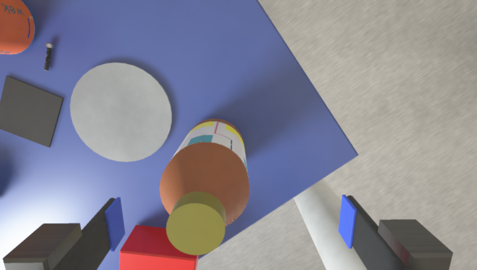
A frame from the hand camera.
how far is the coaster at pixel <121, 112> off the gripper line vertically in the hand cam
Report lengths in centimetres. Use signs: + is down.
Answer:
-2.6
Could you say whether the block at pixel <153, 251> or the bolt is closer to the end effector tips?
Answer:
block
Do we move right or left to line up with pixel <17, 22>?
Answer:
left
